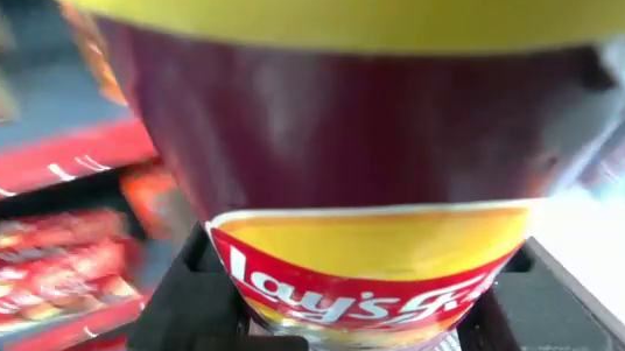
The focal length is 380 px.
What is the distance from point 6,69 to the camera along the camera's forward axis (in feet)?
1.435

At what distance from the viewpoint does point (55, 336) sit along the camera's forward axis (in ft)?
2.207

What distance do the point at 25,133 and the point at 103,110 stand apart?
0.253 ft

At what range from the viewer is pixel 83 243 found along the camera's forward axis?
2.145 ft

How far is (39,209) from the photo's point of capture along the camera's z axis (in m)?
0.696

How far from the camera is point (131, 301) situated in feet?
2.140

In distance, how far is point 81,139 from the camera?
1.319 feet

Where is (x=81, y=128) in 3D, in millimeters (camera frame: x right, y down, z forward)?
(-248, -50, 410)

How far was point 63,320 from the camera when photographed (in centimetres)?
66.0

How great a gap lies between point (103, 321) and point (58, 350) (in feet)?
0.301

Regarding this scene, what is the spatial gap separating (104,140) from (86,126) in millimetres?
30

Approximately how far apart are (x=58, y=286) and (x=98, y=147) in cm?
35.6

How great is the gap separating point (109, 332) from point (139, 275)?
165 millimetres

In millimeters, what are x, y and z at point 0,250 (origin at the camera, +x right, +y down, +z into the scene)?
(-520, 124, 644)

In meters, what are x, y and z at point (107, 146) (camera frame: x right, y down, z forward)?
(-0.214, -0.031, 0.401)

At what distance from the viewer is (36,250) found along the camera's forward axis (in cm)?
64.4

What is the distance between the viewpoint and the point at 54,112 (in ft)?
1.373
